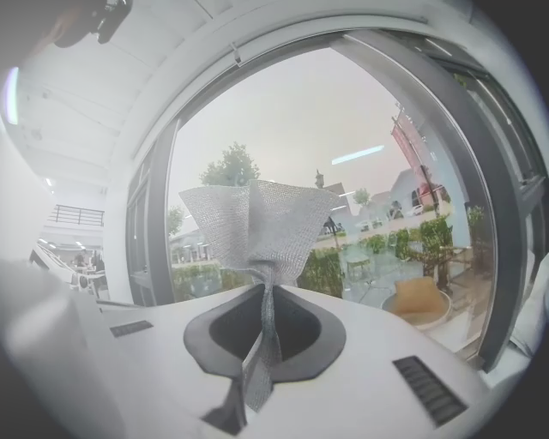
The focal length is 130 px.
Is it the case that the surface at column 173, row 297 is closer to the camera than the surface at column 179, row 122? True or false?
True

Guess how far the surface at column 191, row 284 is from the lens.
67.7 cm

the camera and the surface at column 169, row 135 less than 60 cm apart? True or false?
False

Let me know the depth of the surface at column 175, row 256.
70.9 cm

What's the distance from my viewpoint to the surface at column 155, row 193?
67.1 cm

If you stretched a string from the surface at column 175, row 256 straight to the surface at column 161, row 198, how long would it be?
40.2 cm

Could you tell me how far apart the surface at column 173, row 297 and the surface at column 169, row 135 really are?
124.5 cm

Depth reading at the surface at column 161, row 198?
70.5 cm

